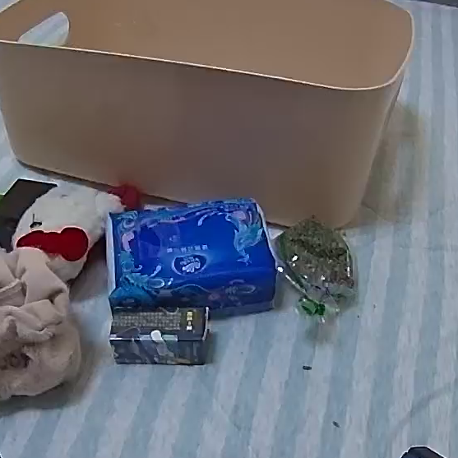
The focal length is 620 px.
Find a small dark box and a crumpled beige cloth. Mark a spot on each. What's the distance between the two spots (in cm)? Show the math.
Small dark box: at (160, 336), depth ≈ 32.6 cm
Crumpled beige cloth: at (4, 322), depth ≈ 28.9 cm
Gap across the image ≈ 7.4 cm
Depth gap = 32.6 - 28.9 = 3.7 cm
Straight-line distance = √(gap across the image² + depth gap²) = √(7.4² + 3.7²) = 8.3 cm
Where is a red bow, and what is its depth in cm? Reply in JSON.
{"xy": [68, 245], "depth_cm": 34.7}
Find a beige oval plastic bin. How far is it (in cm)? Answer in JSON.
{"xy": [197, 104], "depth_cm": 35.7}
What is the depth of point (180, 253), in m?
0.347
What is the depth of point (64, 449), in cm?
30.8
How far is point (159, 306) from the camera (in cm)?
34.0
